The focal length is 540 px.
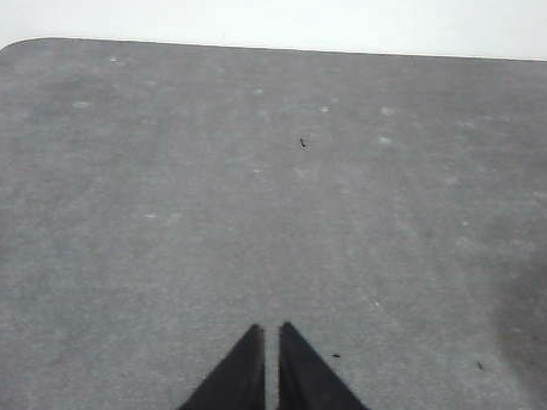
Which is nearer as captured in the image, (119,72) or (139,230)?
(139,230)

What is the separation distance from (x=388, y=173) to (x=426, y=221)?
70 millimetres

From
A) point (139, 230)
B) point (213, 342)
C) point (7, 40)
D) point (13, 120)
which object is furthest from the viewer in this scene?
point (7, 40)

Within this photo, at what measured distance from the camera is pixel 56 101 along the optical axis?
0.53m

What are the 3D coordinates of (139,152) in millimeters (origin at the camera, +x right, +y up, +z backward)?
(-111, 44, -452)

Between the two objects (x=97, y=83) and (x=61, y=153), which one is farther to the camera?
(x=97, y=83)

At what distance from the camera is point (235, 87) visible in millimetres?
589

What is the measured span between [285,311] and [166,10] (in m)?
0.51

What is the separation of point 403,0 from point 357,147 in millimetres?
311

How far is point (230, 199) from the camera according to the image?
1.304 feet

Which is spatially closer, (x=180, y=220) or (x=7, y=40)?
(x=180, y=220)

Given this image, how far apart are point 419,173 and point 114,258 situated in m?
0.25

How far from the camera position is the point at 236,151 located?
0.46 meters

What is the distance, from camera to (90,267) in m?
0.32

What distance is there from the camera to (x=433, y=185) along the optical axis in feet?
1.42

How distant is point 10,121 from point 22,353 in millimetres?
288

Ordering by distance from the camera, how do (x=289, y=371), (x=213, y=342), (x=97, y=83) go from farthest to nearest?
(x=97, y=83) > (x=213, y=342) > (x=289, y=371)

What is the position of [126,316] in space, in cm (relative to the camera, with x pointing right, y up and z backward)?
(-7.9, -6.0, -29.2)

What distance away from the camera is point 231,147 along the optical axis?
18.41 inches

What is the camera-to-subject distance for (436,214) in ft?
1.30

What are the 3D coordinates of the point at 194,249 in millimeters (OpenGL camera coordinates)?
(-50, -28, -345)

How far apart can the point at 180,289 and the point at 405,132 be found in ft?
0.97

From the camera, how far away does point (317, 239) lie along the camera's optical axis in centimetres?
36.1
